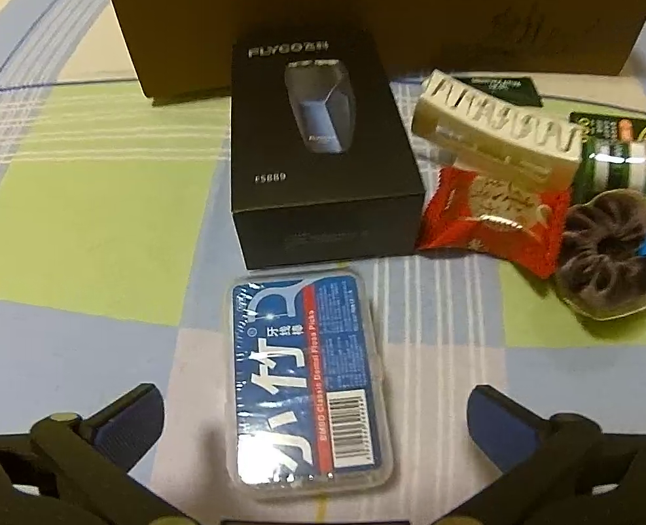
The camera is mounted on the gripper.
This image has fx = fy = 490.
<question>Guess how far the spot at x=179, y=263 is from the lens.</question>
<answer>23.0 cm</answer>
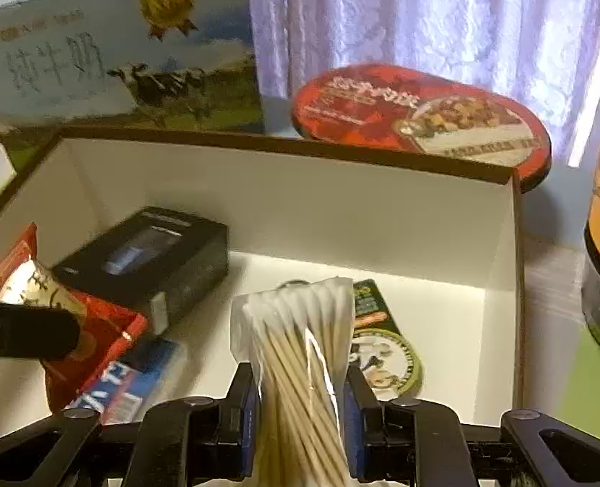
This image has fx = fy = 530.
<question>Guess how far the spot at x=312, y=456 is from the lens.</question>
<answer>11.7 cm</answer>
